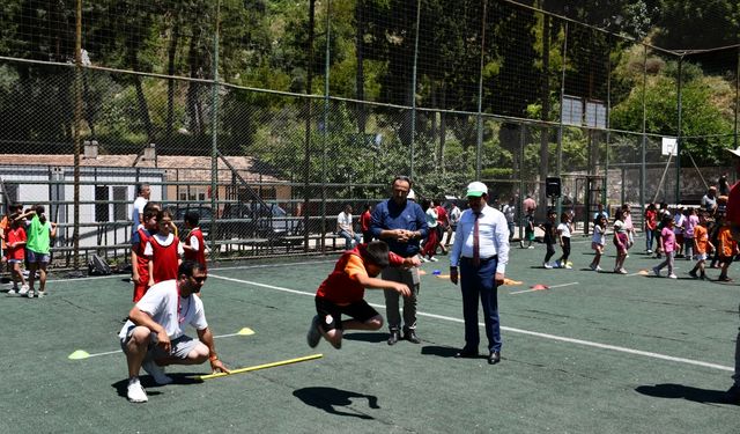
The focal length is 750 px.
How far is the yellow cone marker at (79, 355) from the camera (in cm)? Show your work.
Edges: (67, 356), (89, 353)
True span across the line of sight ≈ 25.4 cm
Span in the image = √((89 - 67)² + (356 - 353)²) = 22 px
Distance = focal length · true span / span in the image = 750 · 25.4 / 22 = 865.9 cm
